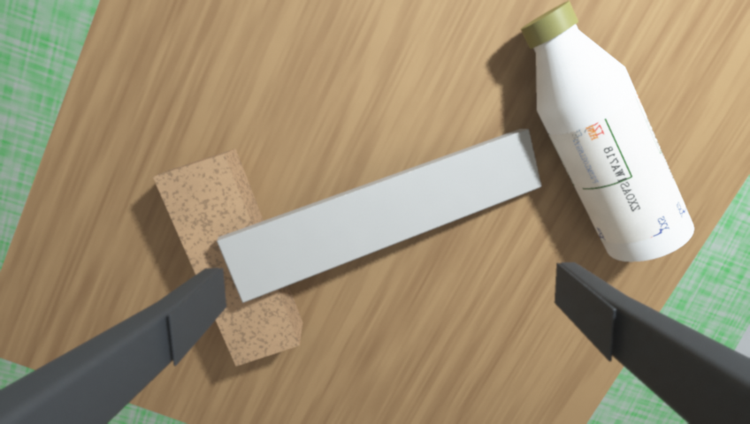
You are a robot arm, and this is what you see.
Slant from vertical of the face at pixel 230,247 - 80°
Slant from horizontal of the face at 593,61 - 27°
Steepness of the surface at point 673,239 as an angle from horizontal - 2°
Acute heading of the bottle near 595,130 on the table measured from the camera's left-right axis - 59°
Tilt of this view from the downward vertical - 14°
